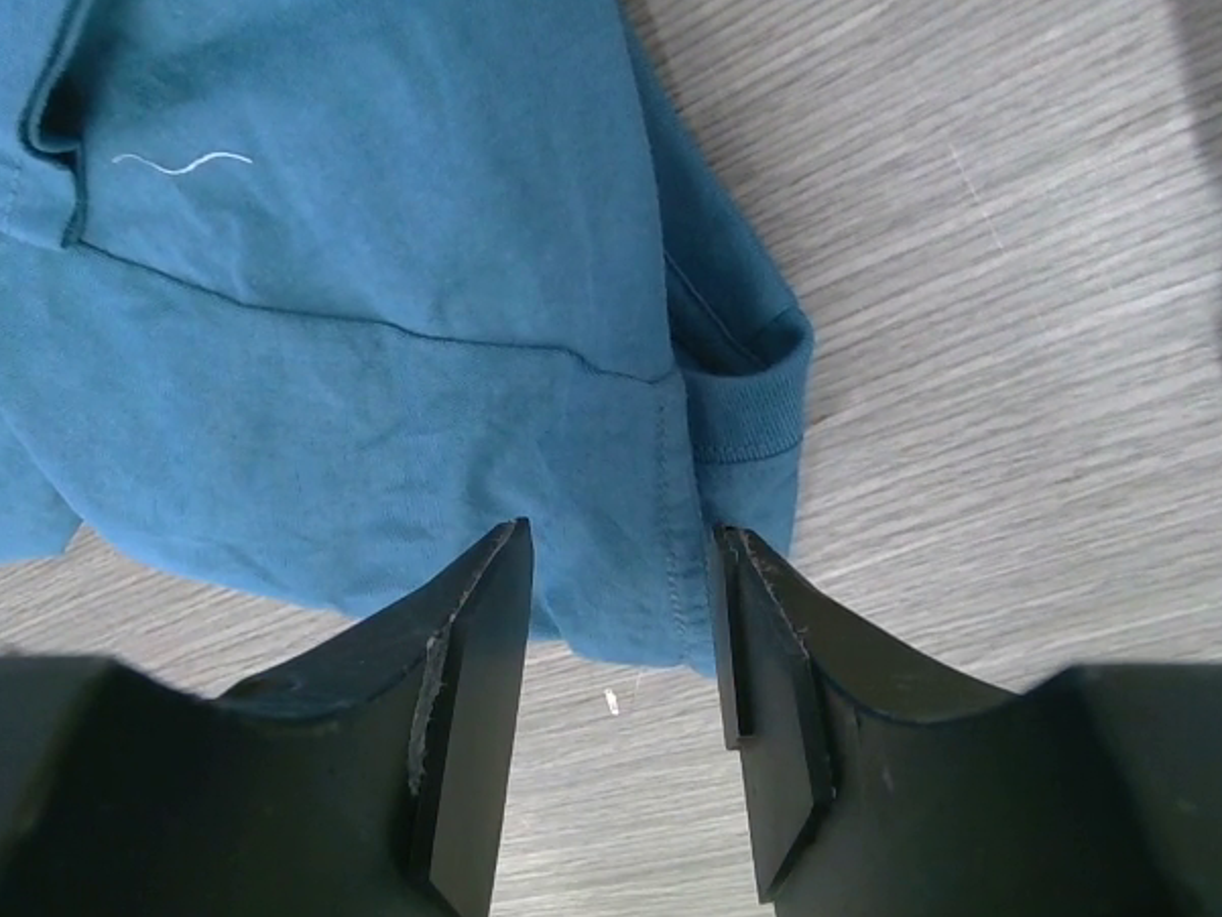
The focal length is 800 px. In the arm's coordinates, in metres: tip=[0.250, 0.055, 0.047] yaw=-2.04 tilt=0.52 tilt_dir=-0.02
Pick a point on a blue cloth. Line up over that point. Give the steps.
Blue cloth: pixel (464, 297)
Where the gripper would land: (643, 500)
Offset right in the picture ≈ -0.040 m
Offset up in the picture ≈ 0.038 m
Picture right, in the arm's axes = (cos(yaw), sin(yaw)) = (cos(-2.04), sin(-2.04)) = (-0.452, -0.892)
Picture up, in the arm's axes = (-sin(yaw), cos(yaw)) = (0.892, -0.452)
Move = offset right × picture right + offset up × picture up = -0.040 × (-0.452, -0.892) + 0.038 × (0.892, -0.452) = (0.052, 0.019) m
Goal = tip + move = (0.250, 0.055) + (0.052, 0.019) = (0.302, 0.074) m
Length of the move = √(0.052² + 0.019²) = 0.055 m
Lined up before moving (within 0.02 m)? 0.055 ≥ 0.02, so no
